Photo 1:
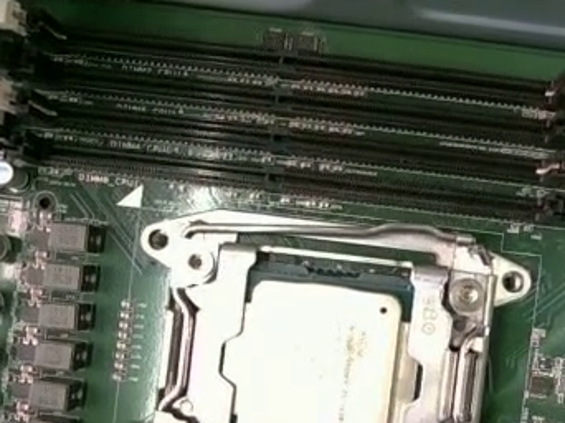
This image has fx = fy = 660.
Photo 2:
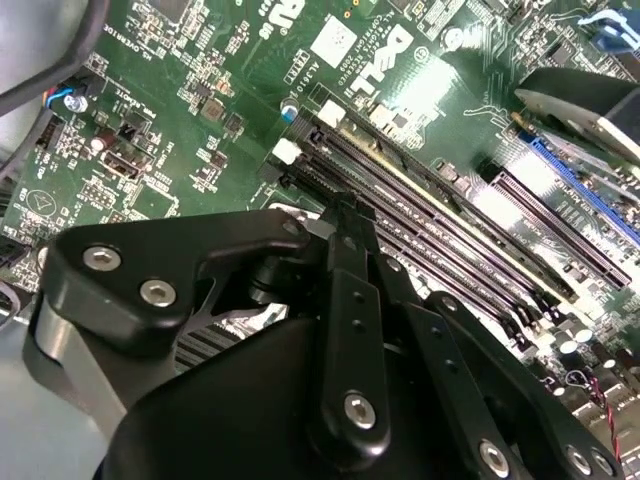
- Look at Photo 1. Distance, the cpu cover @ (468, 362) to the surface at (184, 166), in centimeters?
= 9.0
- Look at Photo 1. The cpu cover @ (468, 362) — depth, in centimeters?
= 15.8
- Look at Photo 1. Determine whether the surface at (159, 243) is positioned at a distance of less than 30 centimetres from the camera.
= Yes
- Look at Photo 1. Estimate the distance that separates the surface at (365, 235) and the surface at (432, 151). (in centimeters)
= 2.8
